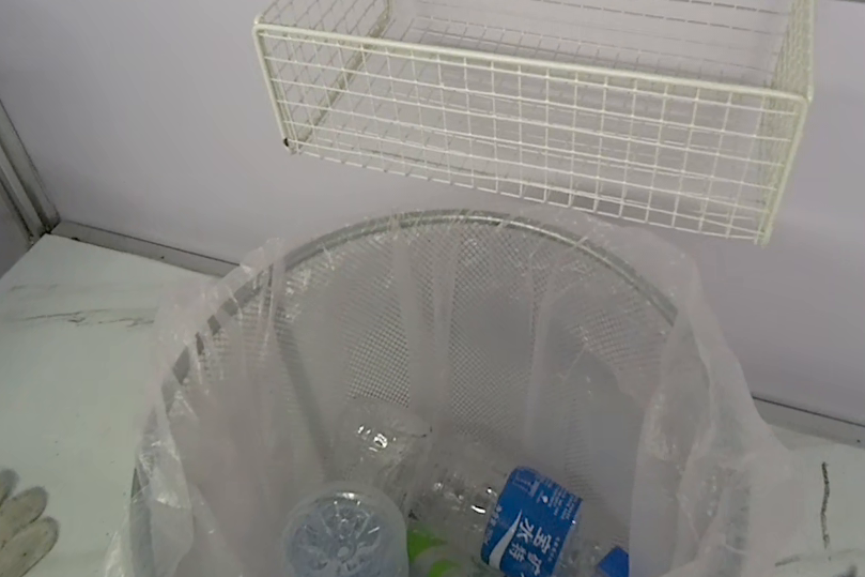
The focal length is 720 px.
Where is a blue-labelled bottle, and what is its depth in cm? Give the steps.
Pixel: (533, 514)
Edge pixels: (480, 556), (541, 473)
Span in the image = √((541 − 480)² + (556 − 473)²) = 103 px
Actual span ≈ 6.1 cm
Depth = focal length × actual span ÷ span in the image = 720 × 6.1 ÷ 103 = 42.6 cm
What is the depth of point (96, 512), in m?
0.588
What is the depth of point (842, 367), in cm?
61.5
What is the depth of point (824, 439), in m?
0.620
